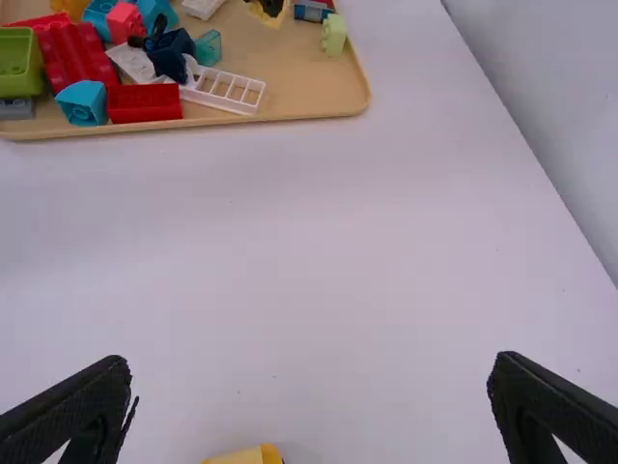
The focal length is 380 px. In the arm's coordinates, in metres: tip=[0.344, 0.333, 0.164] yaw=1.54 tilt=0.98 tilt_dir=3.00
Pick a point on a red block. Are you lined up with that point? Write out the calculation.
Red block: at (146, 103)
Going straight down, the gripper lands at: (269, 423)
Offset right in the picture: about -0.128 m
Offset up in the picture: about 0.263 m
Picture right, in the arm's axes = (cos(yaw), sin(yaw)) = (cos(1.54), sin(1.54)) = (0.031, 1.000)
Picture up, in the arm's axes = (-sin(yaw), cos(yaw)) = (-1.000, 0.031)
Move = offset right * picture right + offset up * picture up = -0.128 * (0.031, 1.000) + 0.263 * (-1.000, 0.031) = (-0.267, -0.120) m
Target = tip + move = (0.344, 0.333) + (-0.267, -0.120) = (0.077, 0.213) m
Length of the move = sqrt((-0.267)^2 + (-0.120)^2) = 0.293 m
Lined up (within 0.02 m)? 0.293 >= 0.02, so no
